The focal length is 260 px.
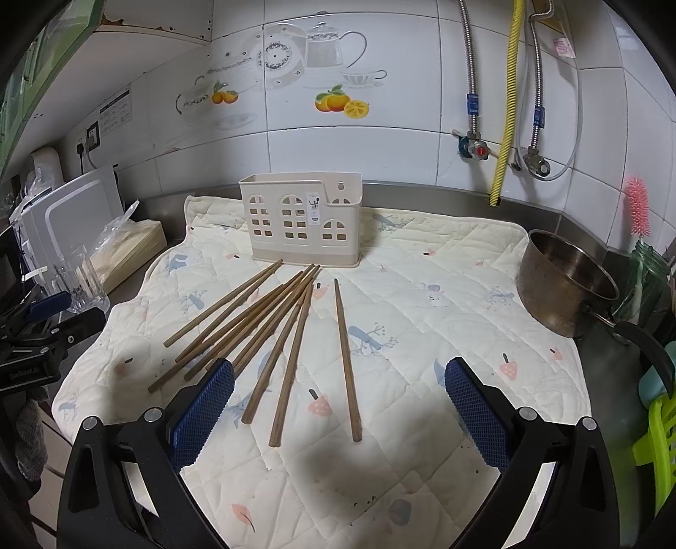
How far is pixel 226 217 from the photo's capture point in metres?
0.498

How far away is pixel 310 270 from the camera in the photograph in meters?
0.413

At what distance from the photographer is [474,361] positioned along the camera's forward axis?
0.253 metres

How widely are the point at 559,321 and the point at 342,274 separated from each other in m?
0.341

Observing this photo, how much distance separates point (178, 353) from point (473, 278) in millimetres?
448

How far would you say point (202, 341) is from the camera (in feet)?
0.959

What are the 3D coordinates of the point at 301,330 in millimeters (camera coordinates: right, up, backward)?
(-42, -51, -302)

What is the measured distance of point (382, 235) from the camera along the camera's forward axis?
47.8 centimetres

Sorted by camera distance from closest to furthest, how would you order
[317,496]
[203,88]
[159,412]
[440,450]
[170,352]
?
[159,412], [317,496], [440,450], [170,352], [203,88]

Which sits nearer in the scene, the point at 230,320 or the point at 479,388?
the point at 479,388

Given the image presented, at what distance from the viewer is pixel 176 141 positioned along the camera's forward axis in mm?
456

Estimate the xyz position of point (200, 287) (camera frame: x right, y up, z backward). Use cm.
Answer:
(-22.1, 0.0, -38.3)

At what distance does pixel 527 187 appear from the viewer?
403mm

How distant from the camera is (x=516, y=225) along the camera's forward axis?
1.396 feet

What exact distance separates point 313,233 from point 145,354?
30.3cm

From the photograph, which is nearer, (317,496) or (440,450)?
(317,496)

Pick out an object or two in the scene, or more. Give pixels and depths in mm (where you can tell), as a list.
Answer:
- pink brush [638, 207]
- cream quilted mat [422, 337]: 291 mm
- metal pot [566, 283]
- green rack [659, 435]
- beige utensil holder [302, 226]: 389 mm

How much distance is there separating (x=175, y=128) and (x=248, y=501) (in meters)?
0.687
